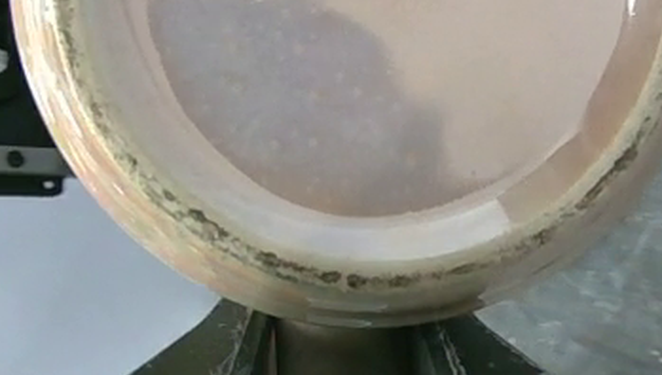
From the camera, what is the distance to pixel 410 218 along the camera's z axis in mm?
93

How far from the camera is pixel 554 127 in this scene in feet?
0.303

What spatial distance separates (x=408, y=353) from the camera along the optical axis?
111 mm

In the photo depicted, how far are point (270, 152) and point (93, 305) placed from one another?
839 mm

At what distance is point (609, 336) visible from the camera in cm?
52.3

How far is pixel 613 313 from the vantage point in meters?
0.527

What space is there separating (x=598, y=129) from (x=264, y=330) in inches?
1.92

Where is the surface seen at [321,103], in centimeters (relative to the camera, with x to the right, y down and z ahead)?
(-0.1, -1.0, 9.3)

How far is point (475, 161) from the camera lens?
0.305 ft

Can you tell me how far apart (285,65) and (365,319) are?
0.031 meters

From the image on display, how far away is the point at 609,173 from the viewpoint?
0.301ft

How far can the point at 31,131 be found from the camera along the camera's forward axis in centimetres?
28.1

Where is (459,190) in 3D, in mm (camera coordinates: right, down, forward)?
(15, 0, 93)

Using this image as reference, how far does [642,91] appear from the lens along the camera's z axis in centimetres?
9.2

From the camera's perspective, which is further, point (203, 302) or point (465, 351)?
point (203, 302)

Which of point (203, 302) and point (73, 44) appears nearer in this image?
point (73, 44)

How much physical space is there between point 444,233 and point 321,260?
14 millimetres

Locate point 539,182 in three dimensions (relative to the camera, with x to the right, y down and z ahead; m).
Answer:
(0.024, -0.001, 0.092)

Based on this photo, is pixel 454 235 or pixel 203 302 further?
pixel 203 302

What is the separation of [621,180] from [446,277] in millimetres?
23
